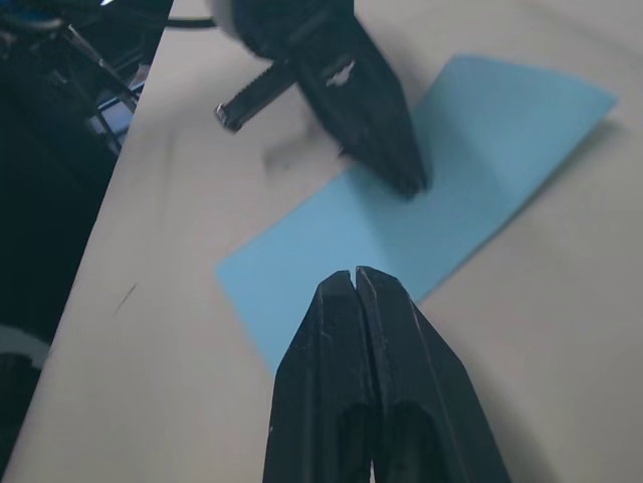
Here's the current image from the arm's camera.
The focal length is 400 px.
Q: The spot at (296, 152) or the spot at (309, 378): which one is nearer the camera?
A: The spot at (309, 378).
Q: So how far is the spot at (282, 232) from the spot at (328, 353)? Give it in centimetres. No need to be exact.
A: 11 centimetres.
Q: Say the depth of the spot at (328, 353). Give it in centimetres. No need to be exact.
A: 6 centimetres.
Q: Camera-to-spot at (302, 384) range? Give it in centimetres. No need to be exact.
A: 6 centimetres.
